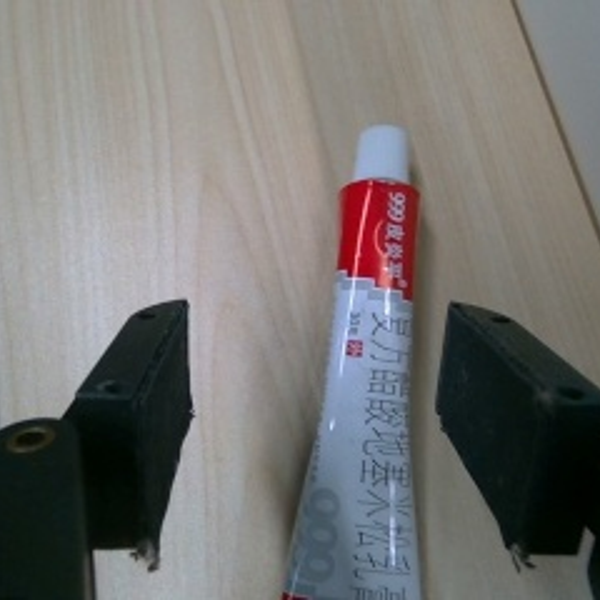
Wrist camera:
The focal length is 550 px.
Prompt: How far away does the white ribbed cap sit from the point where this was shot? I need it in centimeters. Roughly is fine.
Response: 14

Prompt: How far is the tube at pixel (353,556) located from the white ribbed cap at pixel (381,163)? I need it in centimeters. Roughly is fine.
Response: 9

